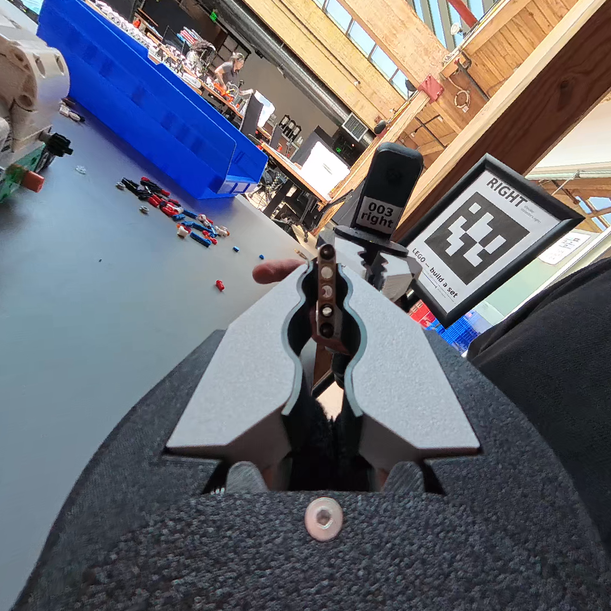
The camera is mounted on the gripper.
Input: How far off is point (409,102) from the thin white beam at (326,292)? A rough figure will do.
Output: 5.84 meters
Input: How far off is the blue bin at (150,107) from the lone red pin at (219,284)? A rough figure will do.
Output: 0.30 meters
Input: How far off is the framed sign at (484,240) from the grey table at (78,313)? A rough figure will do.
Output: 0.68 meters
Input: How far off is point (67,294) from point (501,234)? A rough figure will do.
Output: 0.69 meters
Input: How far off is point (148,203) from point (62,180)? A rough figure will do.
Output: 0.09 meters
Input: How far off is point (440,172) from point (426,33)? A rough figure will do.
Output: 5.33 meters
